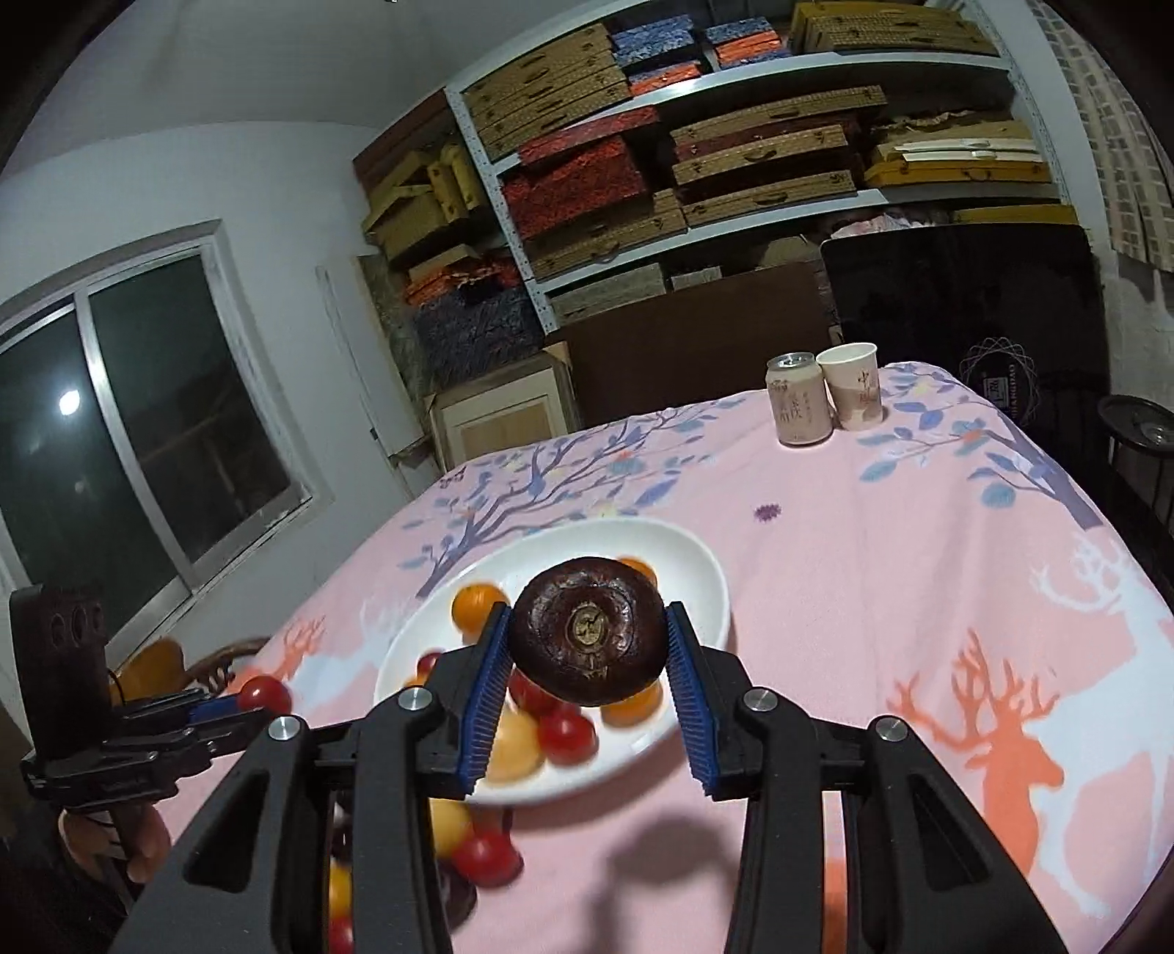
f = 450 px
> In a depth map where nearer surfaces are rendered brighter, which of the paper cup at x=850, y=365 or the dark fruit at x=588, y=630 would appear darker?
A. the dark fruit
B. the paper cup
B
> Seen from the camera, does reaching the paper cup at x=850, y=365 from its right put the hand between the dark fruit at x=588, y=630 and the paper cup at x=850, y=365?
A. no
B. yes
A
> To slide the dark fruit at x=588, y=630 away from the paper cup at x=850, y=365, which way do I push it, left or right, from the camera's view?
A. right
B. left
B
